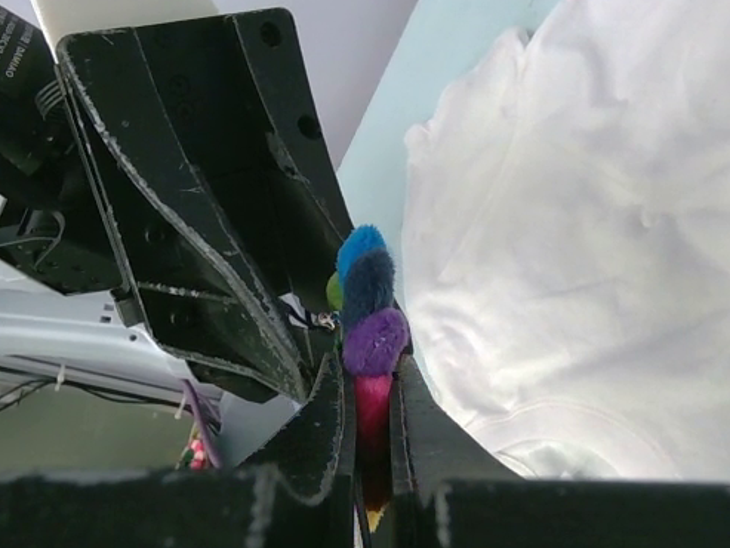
### what is distance of the surface at (30,282) to the camera
[A] 83.7cm [B] 128.3cm [C] 54.7cm [D] 35.7cm
[D] 35.7cm

### What is the depth value of the surface at (95,76)?
[A] 48.3cm [B] 28.6cm [C] 81.6cm [D] 16.9cm
[D] 16.9cm

### depth of the surface at (347,156)
[A] 72.4cm [B] 152.6cm
[A] 72.4cm

### How much farther off is the surface at (354,91) than the surface at (317,311)?
[A] 34.4cm [B] 54.4cm [C] 21.8cm
[B] 54.4cm

